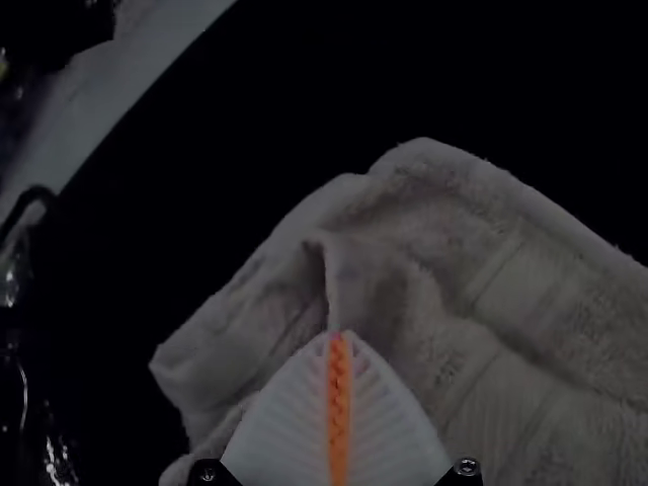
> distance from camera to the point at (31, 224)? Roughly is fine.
I'd estimate 40 cm.
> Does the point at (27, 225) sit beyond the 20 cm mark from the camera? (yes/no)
yes
